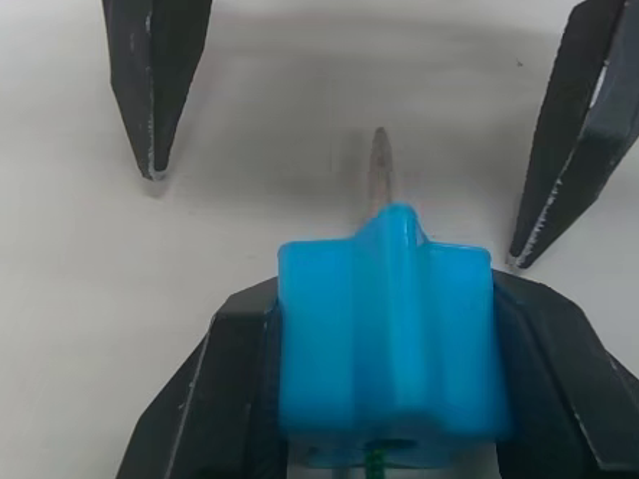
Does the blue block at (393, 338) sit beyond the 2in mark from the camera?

yes

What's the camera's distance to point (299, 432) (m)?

about 0.072m

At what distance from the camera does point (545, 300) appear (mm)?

about 75mm

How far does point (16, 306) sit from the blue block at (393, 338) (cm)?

about 6.6cm

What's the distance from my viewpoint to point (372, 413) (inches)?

about 2.7in

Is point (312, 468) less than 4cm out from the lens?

no

